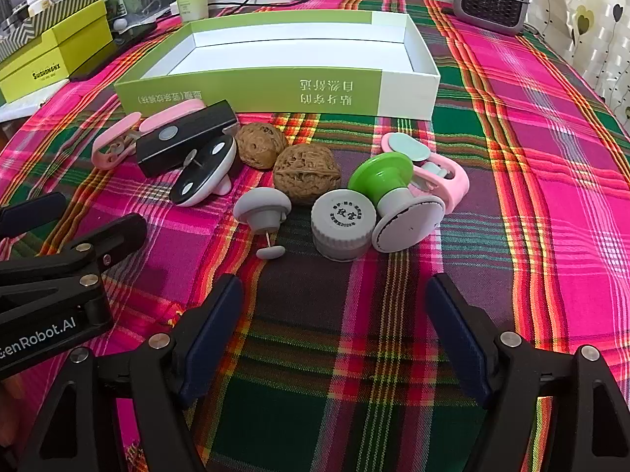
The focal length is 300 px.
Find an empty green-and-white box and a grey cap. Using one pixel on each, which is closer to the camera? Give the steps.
Empty green-and-white box: pixel (255, 92), depth ≈ 18.7 cm
Grey cap: pixel (344, 223), depth ≈ 12.0 cm
Depths: 12.0 < 18.7
Closer to the camera: grey cap
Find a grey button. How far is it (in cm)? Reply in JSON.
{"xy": [169, 133], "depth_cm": 15.7}
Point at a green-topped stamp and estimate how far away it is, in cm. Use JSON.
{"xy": [385, 186], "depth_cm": 12.6}
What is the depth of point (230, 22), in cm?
27.4
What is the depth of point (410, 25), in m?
0.247
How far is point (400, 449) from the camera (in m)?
0.078
